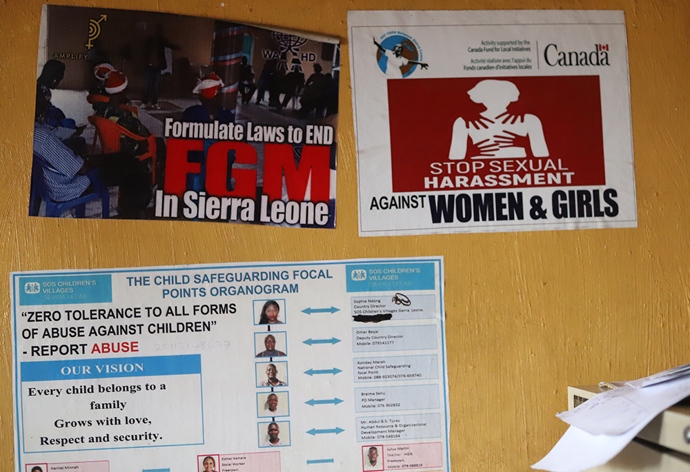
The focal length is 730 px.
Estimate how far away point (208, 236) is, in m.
0.72
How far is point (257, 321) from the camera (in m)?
0.72
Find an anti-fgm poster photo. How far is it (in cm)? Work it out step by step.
Pixel: (183, 118)
Opposite edges: (37, 105), (335, 135)
Size in pixels = √((335 − 37)² + (135 − 105)²) = 300 px
Real size ≈ 29.3 cm
Depth = focal length × real size ÷ size in pixels = 730 × 29.3 ÷ 300 = 71.3 cm
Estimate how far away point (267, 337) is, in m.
0.72
